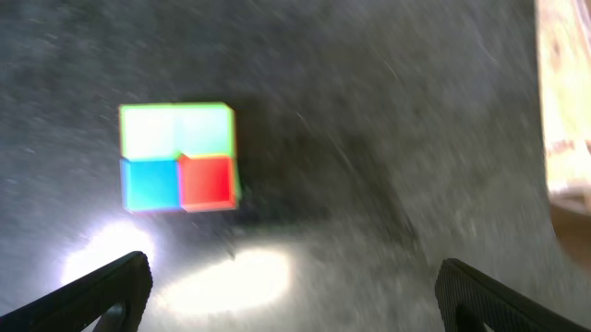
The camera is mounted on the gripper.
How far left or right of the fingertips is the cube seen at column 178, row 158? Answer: Something like 2.2 in to the left.
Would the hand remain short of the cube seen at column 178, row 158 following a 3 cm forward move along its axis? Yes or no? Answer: yes
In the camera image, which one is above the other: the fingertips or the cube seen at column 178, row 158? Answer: The cube seen at column 178, row 158 appears above the fingertips in the camera image.
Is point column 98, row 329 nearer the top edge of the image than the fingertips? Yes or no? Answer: No.
